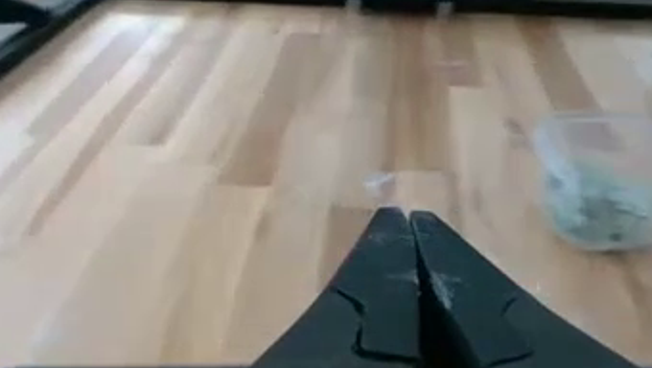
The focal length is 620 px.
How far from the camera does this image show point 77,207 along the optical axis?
419mm

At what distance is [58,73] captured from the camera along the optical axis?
1.939 feet

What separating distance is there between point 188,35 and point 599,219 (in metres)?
0.477

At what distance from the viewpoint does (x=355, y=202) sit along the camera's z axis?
421 millimetres

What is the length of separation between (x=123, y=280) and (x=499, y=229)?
0.229m

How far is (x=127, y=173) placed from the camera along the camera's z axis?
17.82 inches

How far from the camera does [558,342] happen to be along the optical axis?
0.209ft

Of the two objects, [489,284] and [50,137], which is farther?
[50,137]

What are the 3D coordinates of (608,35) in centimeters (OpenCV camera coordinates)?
(32.3, -16.9, 68.0)

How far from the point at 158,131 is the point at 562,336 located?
466 millimetres

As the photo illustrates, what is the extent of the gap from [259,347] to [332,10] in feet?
1.701

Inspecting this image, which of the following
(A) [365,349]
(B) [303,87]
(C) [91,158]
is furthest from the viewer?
(B) [303,87]

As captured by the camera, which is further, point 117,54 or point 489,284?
point 117,54

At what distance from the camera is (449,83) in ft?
1.881

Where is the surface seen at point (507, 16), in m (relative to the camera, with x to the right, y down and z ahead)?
(0.219, -0.203, 0.729)

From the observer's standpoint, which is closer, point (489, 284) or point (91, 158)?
point (489, 284)

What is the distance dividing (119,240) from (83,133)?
5.88 inches

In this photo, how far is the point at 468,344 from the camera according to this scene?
0.069 metres

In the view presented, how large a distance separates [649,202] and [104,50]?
52.4 cm

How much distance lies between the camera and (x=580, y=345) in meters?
0.064

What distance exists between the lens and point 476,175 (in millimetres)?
447

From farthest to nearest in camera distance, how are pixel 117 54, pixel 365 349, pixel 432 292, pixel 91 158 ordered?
pixel 117 54
pixel 91 158
pixel 432 292
pixel 365 349

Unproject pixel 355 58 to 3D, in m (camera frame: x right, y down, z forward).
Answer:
(0.030, -0.128, 0.621)
